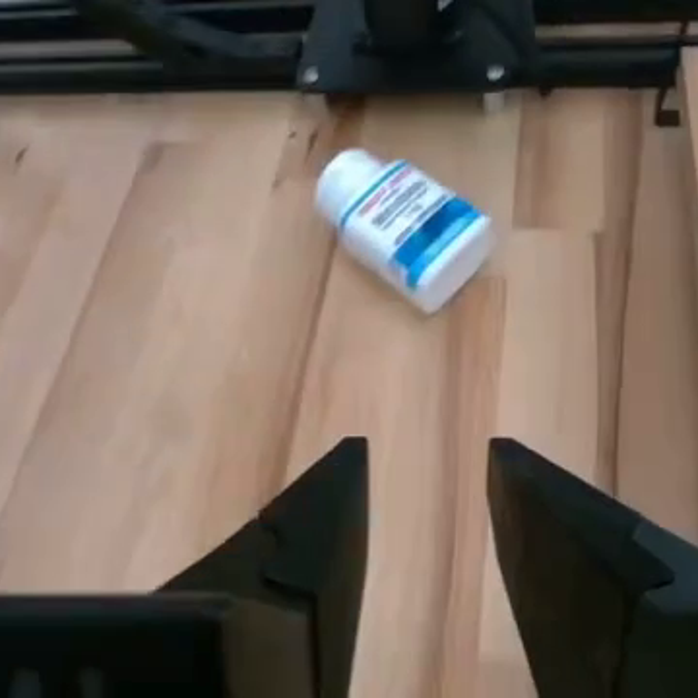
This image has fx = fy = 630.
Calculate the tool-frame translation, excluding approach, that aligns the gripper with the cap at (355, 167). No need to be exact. 2cm to the left, 3cm up.
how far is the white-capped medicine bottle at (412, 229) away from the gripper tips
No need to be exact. 20cm.
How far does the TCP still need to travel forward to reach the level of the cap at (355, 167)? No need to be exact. 23cm.
